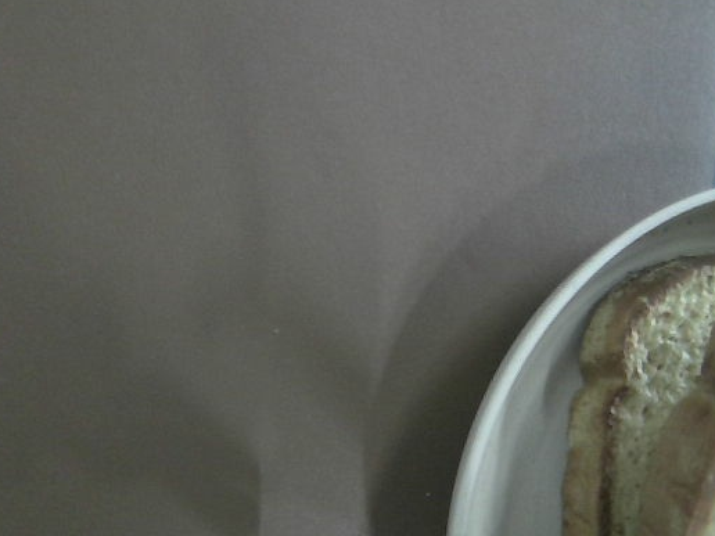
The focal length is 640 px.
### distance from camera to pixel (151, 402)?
16.1 centimeters

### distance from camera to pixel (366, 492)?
17.8 centimeters

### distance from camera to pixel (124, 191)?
15.6 centimeters

